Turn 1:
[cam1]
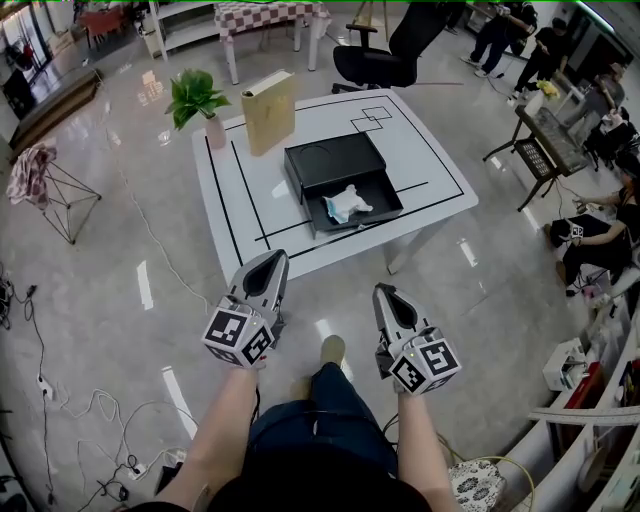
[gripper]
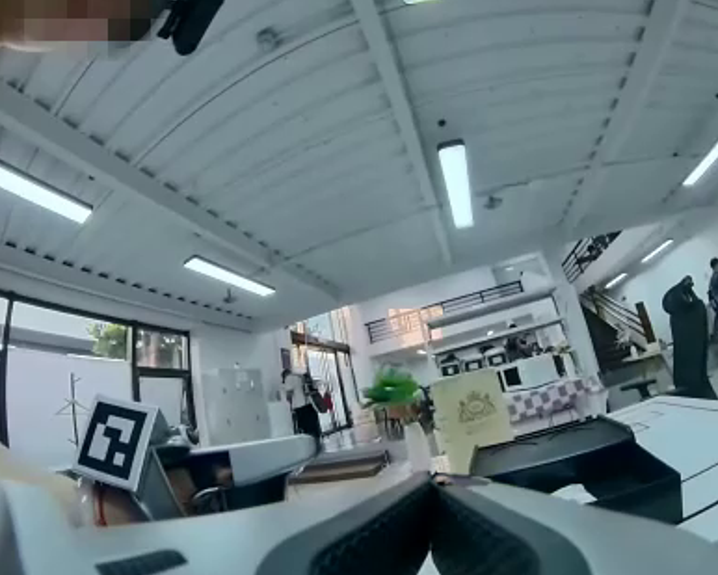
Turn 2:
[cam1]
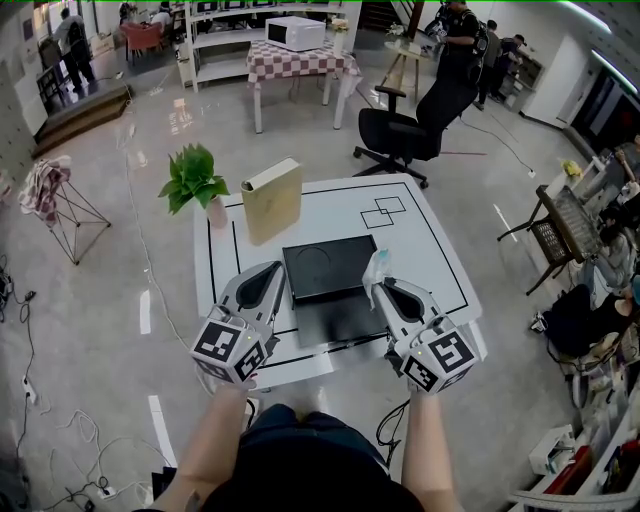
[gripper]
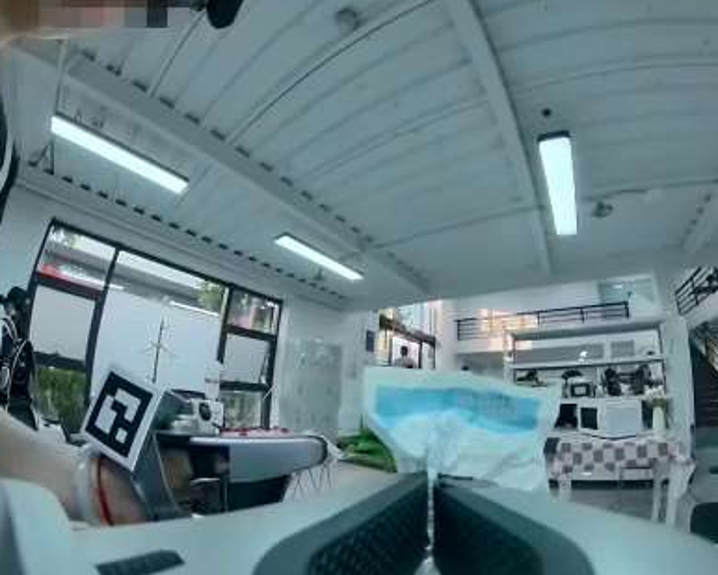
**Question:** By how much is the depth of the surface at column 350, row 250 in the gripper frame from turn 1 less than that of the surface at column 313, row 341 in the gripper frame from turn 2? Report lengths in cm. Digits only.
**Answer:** 83

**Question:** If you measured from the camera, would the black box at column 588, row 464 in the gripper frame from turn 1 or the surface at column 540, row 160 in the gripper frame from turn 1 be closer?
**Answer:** black box at column 588, row 464 in the gripper frame from turn 1

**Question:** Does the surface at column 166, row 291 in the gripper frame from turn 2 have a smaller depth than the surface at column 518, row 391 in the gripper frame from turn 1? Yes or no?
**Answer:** no

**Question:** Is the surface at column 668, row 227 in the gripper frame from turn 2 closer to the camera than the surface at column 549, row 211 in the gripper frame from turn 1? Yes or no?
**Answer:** yes

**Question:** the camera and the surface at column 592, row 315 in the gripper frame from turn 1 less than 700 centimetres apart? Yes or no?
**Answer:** yes

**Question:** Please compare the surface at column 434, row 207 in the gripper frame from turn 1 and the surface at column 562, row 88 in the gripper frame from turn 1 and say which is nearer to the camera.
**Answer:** surface at column 562, row 88 in the gripper frame from turn 1

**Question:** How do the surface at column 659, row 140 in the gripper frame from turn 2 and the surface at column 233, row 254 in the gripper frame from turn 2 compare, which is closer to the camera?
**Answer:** surface at column 659, row 140 in the gripper frame from turn 2

